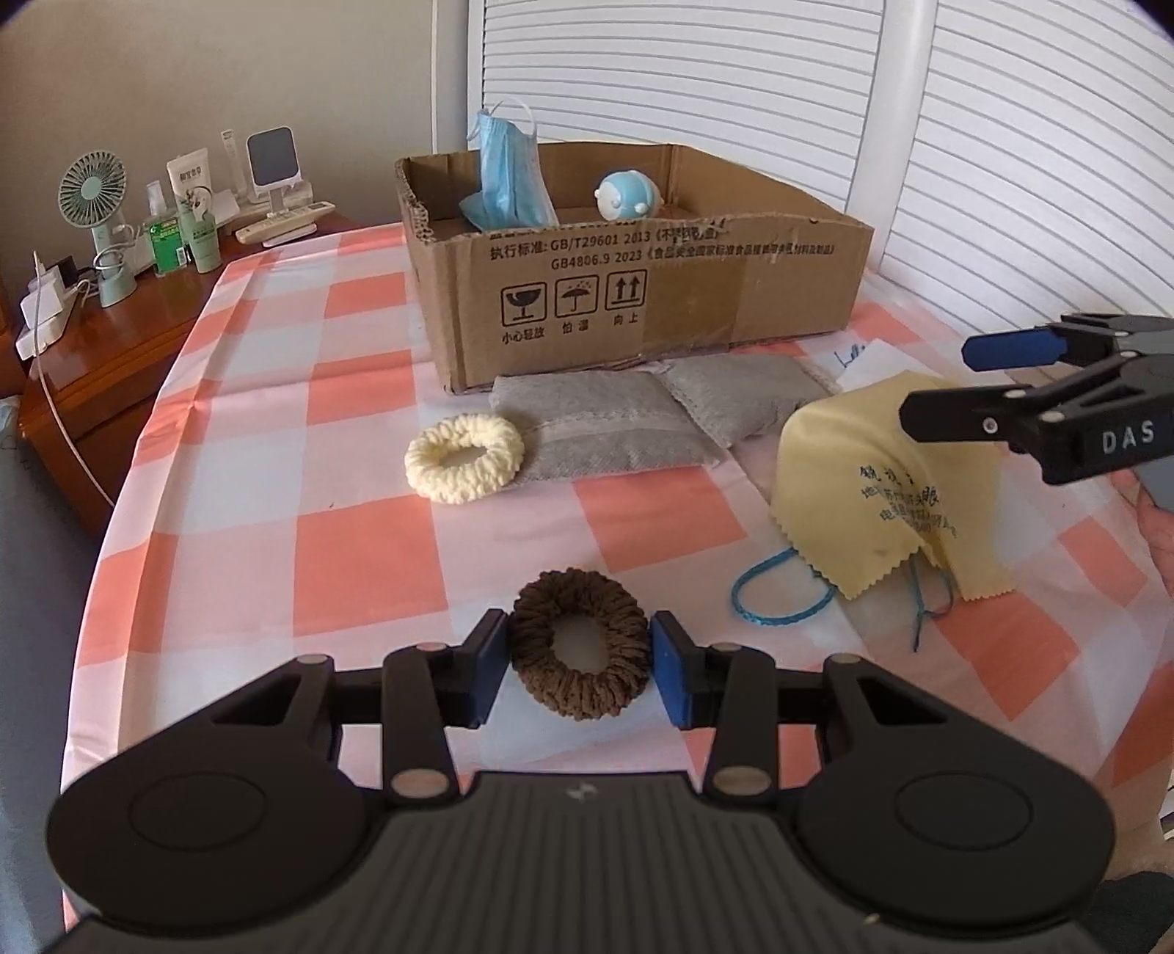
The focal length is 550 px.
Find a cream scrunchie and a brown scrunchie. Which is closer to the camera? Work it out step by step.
Cream scrunchie: pixel (478, 478), depth ≈ 19.6 cm
Brown scrunchie: pixel (569, 690), depth ≈ 13.9 cm
Depths: 13.9 < 19.6
Closer: brown scrunchie
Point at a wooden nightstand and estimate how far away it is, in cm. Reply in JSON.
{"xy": [116, 389], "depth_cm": 39.0}
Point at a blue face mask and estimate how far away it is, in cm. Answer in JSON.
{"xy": [511, 200], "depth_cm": 32.7}
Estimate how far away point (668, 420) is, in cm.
22.4
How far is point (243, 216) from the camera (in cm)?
59.4
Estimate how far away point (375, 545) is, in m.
0.189
